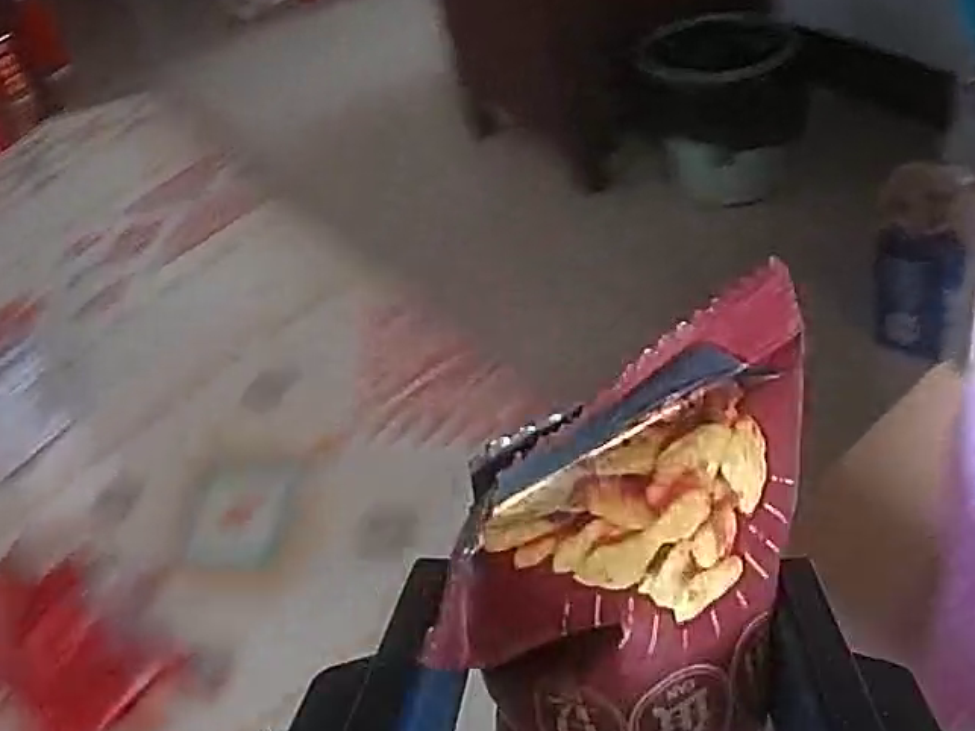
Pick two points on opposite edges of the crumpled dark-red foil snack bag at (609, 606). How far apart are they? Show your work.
True size ≈ 3.6 cm
Edge pixels: (446, 597), (769, 616)
Size in pixels = √((769 − 446)² + (616 − 597)²) = 324 px
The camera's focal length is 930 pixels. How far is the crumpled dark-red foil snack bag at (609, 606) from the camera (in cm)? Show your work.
Distance from the camera = focal length × true size / size in pixels = 930 × 3.6 / 324 = 10.3 cm
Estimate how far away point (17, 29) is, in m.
2.470
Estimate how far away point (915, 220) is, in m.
1.156
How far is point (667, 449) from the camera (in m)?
0.107
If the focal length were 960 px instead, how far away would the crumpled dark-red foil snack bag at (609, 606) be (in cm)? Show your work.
Distance from the camera = focal length × true size / size in pixels = 960 × 3.6 / 324 = 10.7 cm
